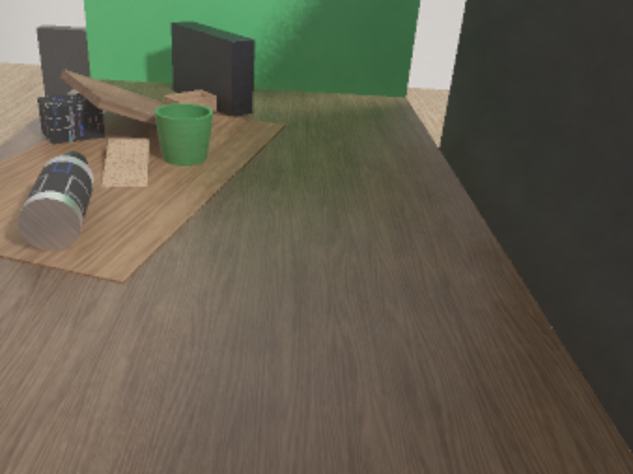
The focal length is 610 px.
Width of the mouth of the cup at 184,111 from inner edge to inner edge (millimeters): 64
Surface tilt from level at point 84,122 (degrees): 90
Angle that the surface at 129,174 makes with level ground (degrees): 10
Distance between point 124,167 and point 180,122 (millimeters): 88
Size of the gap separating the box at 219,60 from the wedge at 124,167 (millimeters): 215
